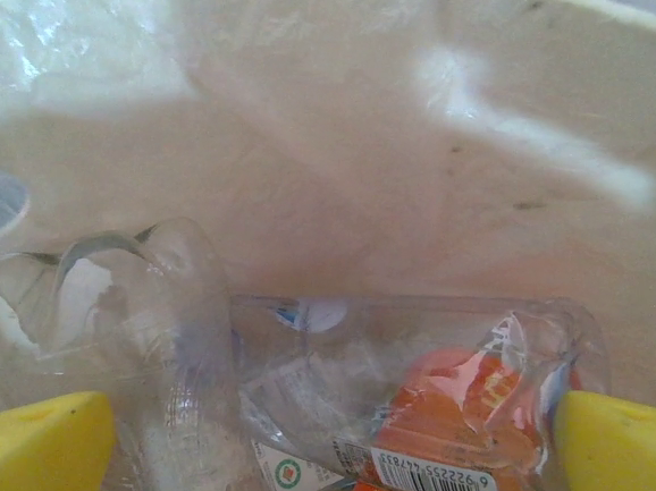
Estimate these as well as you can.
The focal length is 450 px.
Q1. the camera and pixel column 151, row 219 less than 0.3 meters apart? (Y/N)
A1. Y.

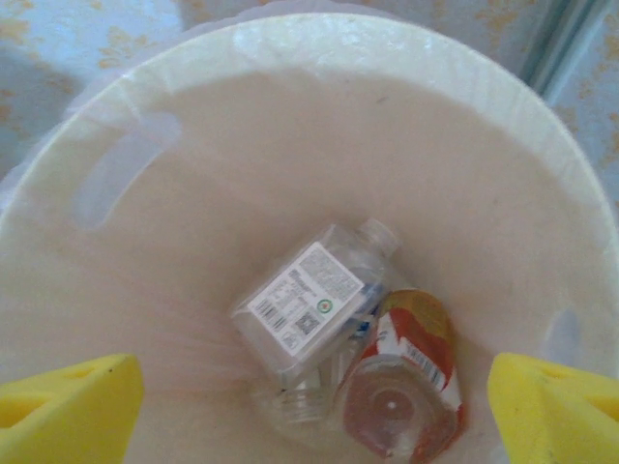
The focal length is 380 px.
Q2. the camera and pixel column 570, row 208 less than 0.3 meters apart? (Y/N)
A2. Y.

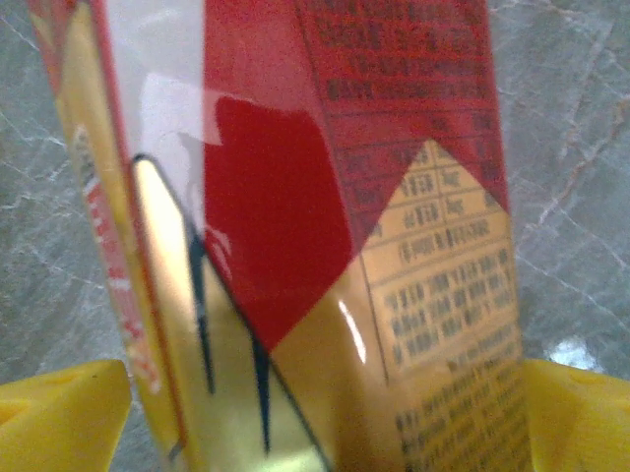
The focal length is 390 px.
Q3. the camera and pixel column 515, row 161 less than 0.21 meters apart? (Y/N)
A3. Y.

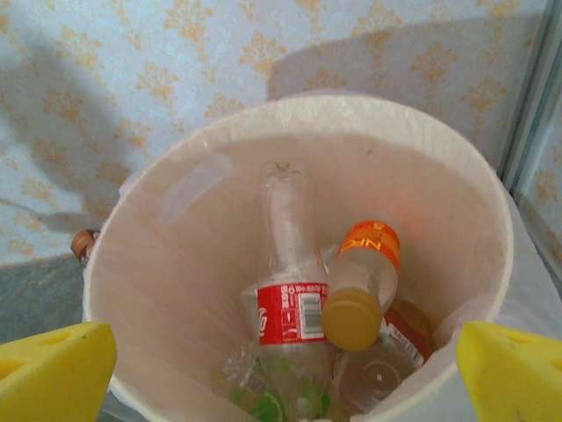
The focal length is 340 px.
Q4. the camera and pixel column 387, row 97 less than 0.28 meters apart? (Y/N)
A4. N.

